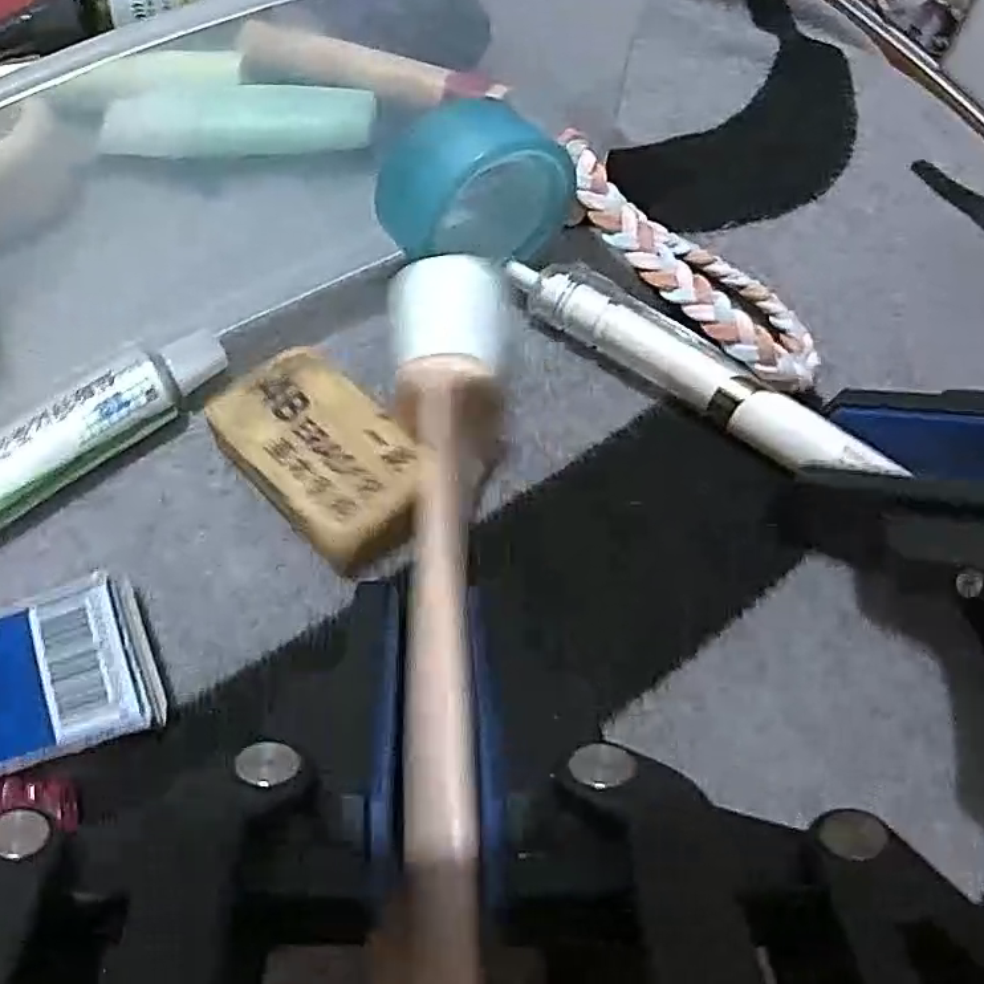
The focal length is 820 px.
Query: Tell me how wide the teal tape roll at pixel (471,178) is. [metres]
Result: 0.040 m.
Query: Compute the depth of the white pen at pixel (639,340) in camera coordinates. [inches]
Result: 6.1 in.
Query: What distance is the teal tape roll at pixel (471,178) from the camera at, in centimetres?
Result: 14.5 cm.
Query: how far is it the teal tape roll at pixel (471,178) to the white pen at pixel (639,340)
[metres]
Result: 0.045 m.
